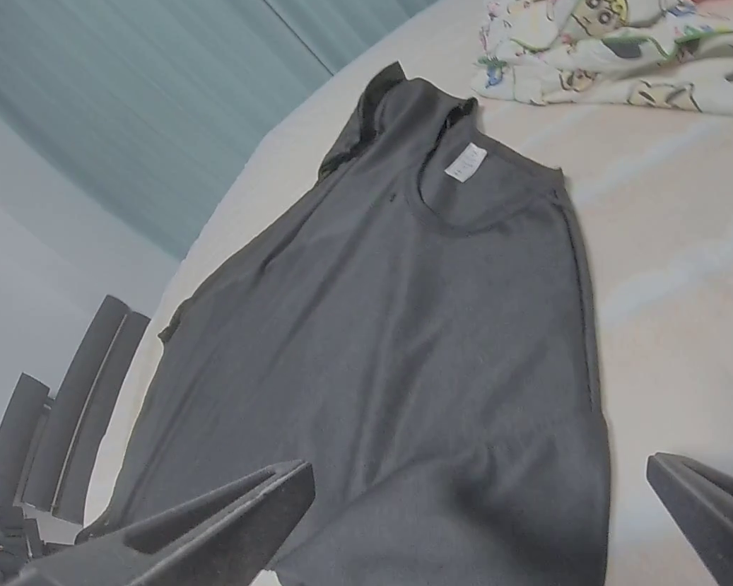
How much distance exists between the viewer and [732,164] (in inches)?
4.24

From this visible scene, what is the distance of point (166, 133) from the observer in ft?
5.97

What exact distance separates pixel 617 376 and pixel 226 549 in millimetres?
129

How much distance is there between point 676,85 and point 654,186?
0.08 meters

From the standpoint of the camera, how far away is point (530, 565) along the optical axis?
94mm

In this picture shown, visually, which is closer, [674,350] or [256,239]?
[674,350]

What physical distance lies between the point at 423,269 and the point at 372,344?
0.05 metres

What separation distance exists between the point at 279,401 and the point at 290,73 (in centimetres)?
170.6

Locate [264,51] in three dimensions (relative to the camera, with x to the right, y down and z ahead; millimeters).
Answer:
(-511, -1055, 1485)

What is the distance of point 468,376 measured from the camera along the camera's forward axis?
15.4cm

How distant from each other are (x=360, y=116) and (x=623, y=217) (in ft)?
1.10

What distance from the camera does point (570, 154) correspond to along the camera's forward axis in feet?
0.62

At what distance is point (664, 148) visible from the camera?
0.465 feet

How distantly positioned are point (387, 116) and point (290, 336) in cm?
25.8

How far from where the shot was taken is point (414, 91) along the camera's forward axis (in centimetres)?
36.9

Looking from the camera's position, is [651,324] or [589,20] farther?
[589,20]

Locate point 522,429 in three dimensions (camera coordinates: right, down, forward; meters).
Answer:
(0.054, 0.051, 0.120)

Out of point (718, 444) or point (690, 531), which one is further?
point (718, 444)

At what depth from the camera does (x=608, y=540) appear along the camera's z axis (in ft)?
0.29

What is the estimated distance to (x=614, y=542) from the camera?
8.7 cm

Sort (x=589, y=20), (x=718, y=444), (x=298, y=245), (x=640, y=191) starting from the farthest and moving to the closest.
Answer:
1. (x=298, y=245)
2. (x=589, y=20)
3. (x=640, y=191)
4. (x=718, y=444)

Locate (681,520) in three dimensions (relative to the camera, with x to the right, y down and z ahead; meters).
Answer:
(0.070, 0.056, 0.057)

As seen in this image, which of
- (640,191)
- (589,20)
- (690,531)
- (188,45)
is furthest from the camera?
(188,45)
